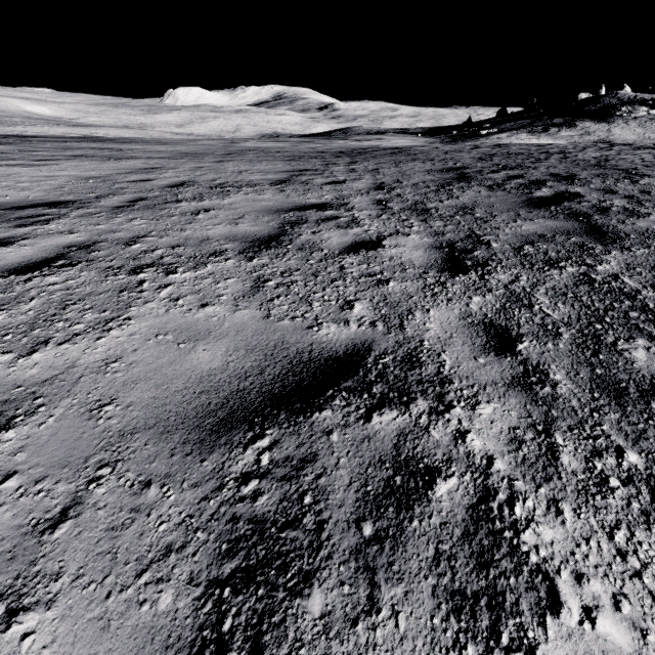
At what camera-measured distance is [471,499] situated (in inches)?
52.5

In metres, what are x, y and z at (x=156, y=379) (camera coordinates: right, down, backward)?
(-0.98, 0.29, -1.87)

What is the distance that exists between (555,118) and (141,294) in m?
52.4

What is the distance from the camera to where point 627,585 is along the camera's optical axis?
111 centimetres

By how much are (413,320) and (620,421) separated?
1.28 metres

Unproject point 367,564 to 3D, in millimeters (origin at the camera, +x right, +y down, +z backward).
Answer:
(140, 820, -1134)

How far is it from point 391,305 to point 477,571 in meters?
1.84

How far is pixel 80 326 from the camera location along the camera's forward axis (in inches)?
90.0

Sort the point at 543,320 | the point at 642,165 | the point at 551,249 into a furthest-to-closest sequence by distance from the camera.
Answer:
the point at 642,165, the point at 551,249, the point at 543,320

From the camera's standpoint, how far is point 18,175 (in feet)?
22.4

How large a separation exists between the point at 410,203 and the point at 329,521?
5.54 m

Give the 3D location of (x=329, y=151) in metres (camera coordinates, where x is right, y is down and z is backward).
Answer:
(0.07, -7.67, -14.31)

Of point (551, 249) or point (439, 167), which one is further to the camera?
point (439, 167)

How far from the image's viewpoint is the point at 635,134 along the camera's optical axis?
29438 millimetres

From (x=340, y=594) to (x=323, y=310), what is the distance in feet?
5.92

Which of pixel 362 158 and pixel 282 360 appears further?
pixel 362 158

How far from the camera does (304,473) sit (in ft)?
4.63

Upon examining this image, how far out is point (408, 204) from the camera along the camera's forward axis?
5.68 metres

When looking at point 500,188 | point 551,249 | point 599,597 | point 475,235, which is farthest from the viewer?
point 500,188

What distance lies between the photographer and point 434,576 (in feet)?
3.64

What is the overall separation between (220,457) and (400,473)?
2.61 feet

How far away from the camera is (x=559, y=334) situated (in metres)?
2.37

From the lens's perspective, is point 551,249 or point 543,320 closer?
point 543,320
